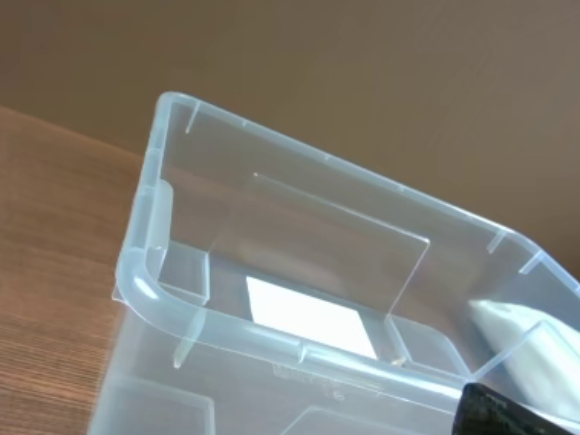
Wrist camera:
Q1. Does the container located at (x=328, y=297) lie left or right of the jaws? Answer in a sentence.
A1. From the hand's current position, the container located at (x=328, y=297) is to the right.

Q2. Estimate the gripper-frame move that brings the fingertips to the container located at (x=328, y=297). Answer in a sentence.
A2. Move the gripper 10.8 centimeters right, 20.3 centimeters down and 34.4 centimeters forward.

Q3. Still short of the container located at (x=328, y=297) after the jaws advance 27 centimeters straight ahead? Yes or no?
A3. Yes

